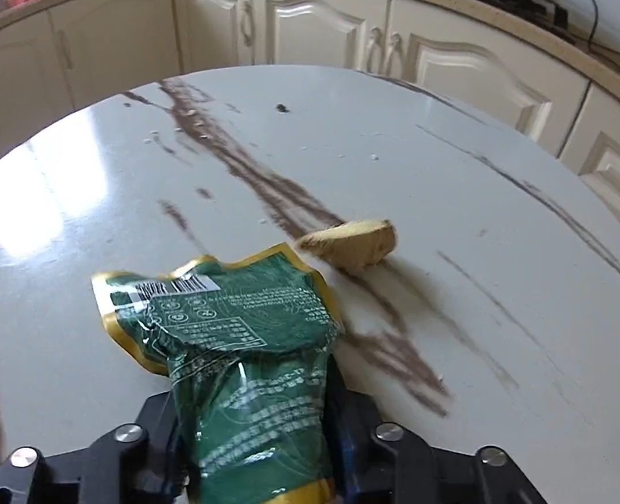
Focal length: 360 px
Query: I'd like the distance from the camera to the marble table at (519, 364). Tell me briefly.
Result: In camera coordinates, the marble table at (519, 364) has a depth of 13.1 cm.
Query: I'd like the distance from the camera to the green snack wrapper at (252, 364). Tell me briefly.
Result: In camera coordinates, the green snack wrapper at (252, 364) has a depth of 8.4 cm.
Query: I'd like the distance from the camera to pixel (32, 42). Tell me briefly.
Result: In camera coordinates, pixel (32, 42) has a depth of 62.2 cm.
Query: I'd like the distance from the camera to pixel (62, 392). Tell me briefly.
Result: In camera coordinates, pixel (62, 392) has a depth of 10.2 cm.
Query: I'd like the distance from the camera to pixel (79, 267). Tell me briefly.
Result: In camera coordinates, pixel (79, 267) has a depth of 13.9 cm.
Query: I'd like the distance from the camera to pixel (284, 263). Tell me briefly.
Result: In camera coordinates, pixel (284, 263) has a depth of 11.9 cm.
